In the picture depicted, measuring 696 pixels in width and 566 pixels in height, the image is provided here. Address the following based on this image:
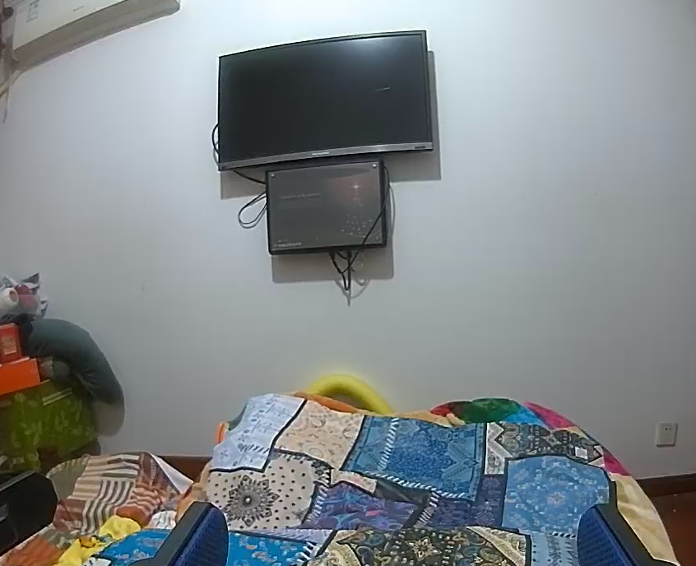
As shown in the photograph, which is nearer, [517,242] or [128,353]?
[517,242]

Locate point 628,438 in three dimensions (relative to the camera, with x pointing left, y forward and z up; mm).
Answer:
(-1020, 1587, -534)

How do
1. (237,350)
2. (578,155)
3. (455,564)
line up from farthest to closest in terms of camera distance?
(237,350)
(578,155)
(455,564)

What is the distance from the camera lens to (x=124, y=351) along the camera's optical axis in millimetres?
1847

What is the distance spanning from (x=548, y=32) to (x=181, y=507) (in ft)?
5.967

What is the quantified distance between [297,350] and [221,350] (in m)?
0.284

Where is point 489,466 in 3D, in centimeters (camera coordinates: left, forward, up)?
(-26.0, 87.0, -33.4)

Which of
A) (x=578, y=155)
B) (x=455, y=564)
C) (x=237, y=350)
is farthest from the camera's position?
(x=237, y=350)

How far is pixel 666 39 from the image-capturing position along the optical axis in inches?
58.76

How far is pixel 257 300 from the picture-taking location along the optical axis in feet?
5.781

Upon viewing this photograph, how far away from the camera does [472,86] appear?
1.619m

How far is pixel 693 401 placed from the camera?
5.057 feet

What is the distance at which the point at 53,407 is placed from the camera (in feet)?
5.157

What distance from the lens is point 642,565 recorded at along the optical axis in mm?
74

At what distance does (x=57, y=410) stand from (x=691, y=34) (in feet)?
9.018

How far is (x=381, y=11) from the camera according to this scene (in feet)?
5.445

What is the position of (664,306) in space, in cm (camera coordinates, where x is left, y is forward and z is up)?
(-110.5, 154.6, -4.1)

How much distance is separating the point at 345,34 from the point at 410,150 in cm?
52.7

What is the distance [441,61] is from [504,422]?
1.260 m

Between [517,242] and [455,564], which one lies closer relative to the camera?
[455,564]

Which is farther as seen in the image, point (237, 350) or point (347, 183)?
point (237, 350)

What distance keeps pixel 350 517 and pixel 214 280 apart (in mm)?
1295

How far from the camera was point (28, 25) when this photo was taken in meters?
1.775
